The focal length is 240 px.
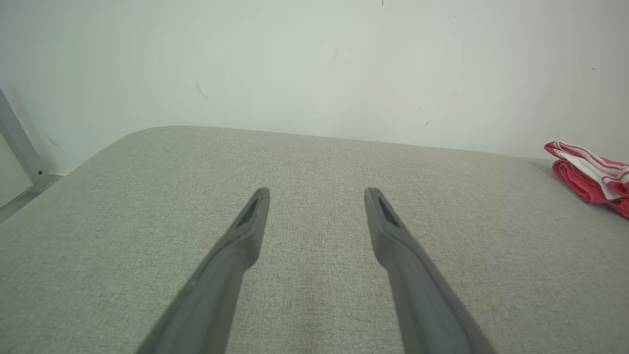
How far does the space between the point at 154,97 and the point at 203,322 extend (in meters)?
0.654

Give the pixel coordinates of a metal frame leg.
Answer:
[19, 143]

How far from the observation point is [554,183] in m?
0.374

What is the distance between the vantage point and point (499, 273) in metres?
0.212

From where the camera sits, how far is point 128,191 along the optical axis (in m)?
0.268

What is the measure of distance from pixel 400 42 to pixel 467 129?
0.290 m

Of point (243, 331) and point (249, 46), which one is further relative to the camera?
point (249, 46)

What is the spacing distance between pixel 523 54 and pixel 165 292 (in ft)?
2.524

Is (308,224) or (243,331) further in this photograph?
(308,224)

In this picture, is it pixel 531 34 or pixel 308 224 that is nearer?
pixel 308 224

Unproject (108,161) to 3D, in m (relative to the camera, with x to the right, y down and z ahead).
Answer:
(-0.286, -0.012, 0.326)

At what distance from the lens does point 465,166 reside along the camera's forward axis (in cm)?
38.2

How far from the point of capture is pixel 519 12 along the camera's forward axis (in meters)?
0.467

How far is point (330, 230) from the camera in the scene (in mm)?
236

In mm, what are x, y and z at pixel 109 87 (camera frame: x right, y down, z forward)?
(-486, -196, 552)

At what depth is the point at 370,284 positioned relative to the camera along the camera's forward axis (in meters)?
0.195

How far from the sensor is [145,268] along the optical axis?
19.1 centimetres

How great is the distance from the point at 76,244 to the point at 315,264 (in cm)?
21.8
